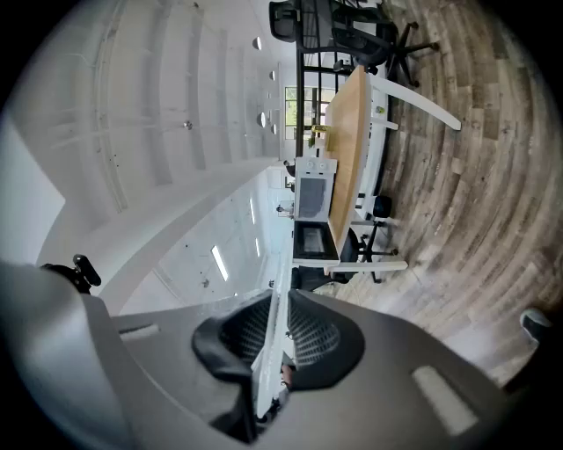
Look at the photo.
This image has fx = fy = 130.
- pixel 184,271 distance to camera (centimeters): 256
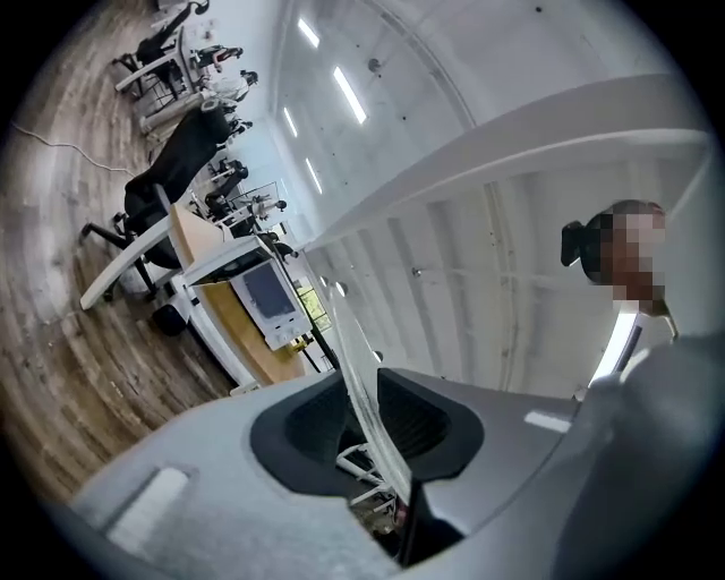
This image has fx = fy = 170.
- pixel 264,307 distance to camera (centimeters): 80
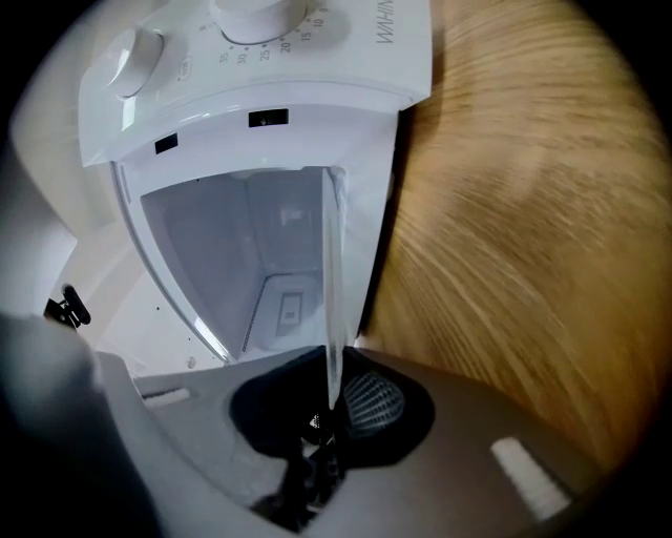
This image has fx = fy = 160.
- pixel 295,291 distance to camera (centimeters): 42
